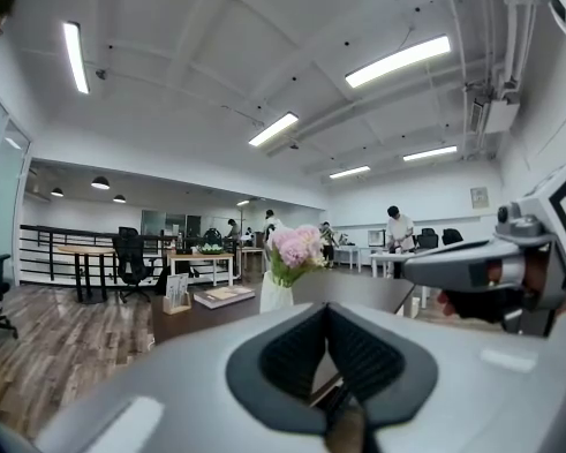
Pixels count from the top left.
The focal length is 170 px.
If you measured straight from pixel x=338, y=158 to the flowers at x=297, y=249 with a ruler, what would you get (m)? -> approximately 4.92 meters
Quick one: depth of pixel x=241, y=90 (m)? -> approximately 2.71 meters
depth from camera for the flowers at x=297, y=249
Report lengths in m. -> approximately 0.27 meters
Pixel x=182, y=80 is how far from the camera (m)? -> approximately 2.42 meters
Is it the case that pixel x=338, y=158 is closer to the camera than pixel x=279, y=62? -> no
